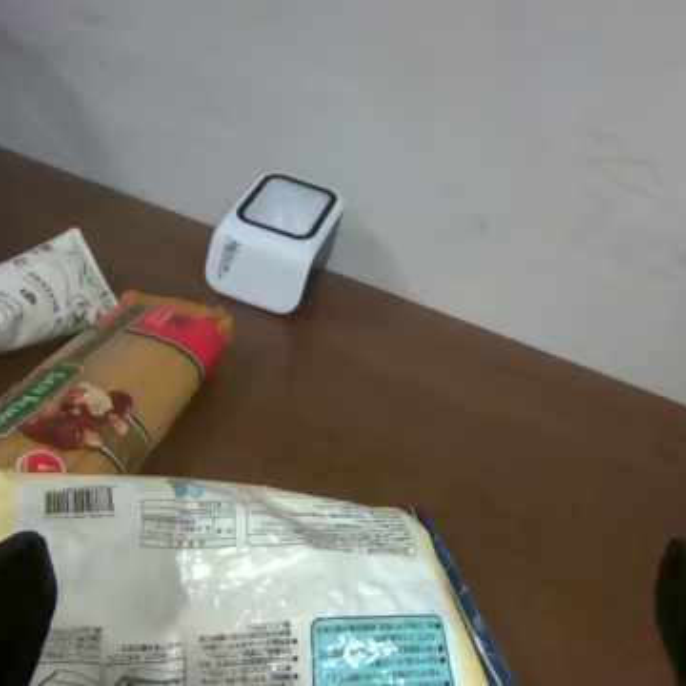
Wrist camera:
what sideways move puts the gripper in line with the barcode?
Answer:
Left 0.11 meters
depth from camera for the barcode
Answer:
Roughly 0.25 meters
